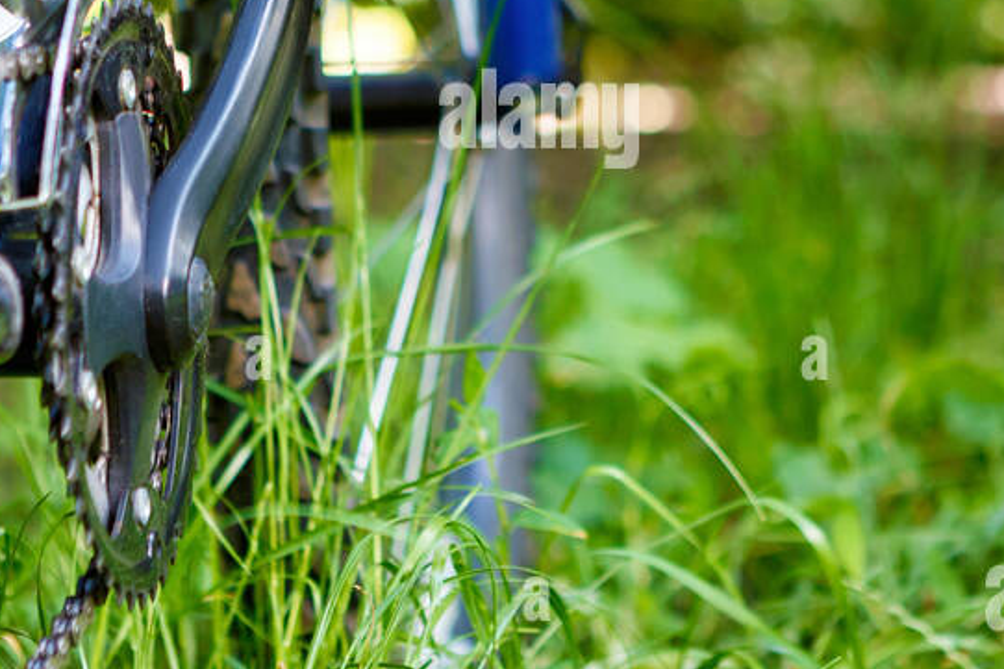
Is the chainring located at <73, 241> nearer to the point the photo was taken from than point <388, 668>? Yep
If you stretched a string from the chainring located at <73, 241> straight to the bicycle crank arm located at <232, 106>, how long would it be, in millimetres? ~91 millimetres
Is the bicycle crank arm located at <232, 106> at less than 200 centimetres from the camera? Yep
